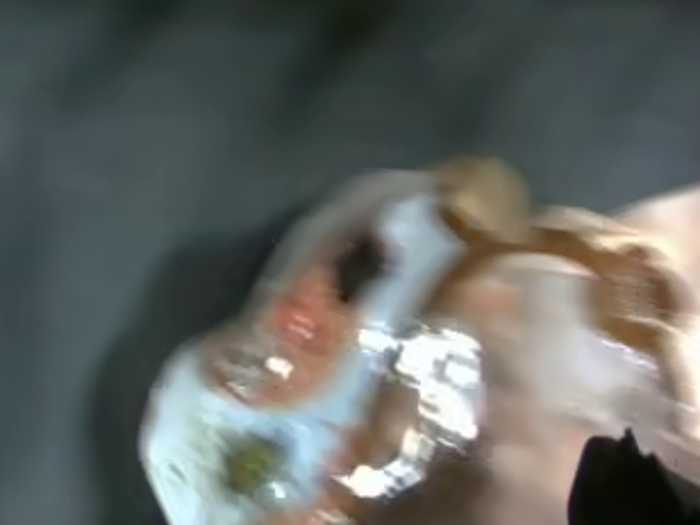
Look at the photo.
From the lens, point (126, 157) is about 13 cm away.
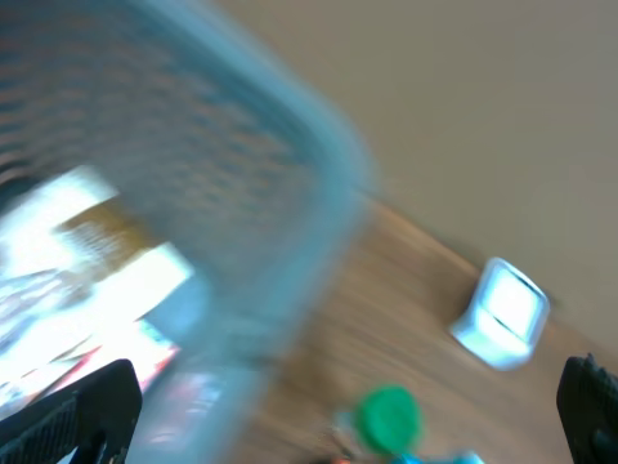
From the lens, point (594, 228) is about 56 cm away.
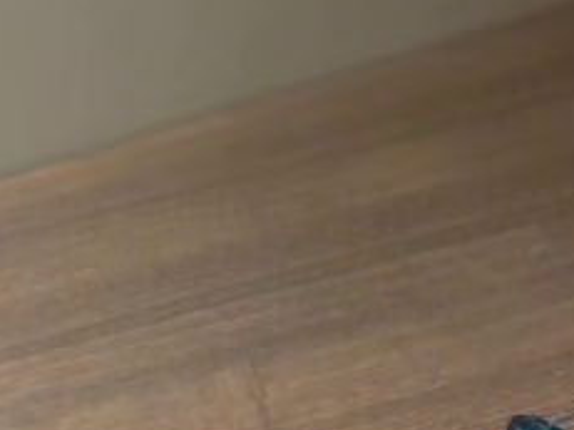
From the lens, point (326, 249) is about 45 cm away.
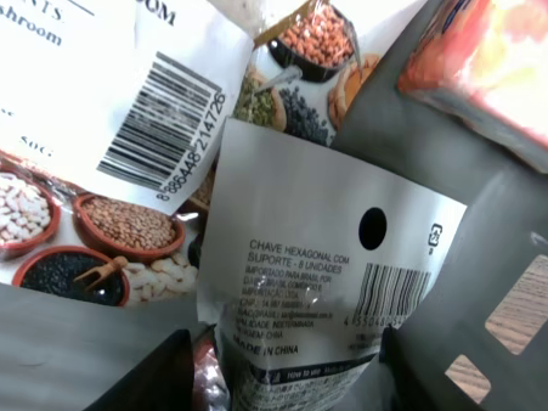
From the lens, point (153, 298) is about 10 cm away.
